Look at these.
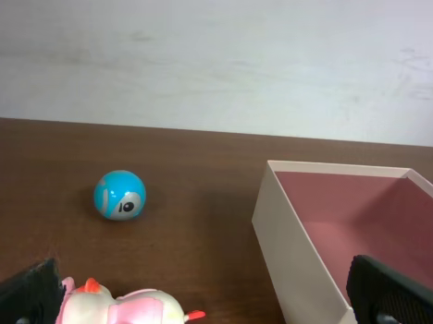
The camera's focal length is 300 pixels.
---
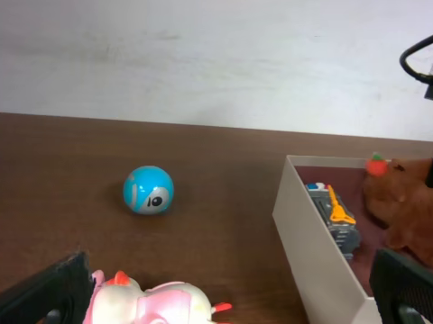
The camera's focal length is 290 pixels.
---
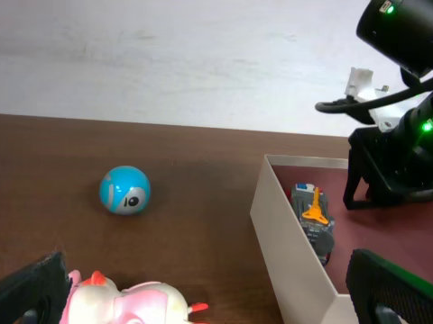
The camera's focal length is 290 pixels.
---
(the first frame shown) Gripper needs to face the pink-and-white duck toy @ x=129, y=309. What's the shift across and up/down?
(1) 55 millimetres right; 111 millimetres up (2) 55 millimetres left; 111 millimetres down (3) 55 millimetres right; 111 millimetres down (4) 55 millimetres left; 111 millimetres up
2
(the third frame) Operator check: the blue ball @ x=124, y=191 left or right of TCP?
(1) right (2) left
2
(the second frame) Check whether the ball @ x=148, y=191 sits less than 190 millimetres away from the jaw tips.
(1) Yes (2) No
2
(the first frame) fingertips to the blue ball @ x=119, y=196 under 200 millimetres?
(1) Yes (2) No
2
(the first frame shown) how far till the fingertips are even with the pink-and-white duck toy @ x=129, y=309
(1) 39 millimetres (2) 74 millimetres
2
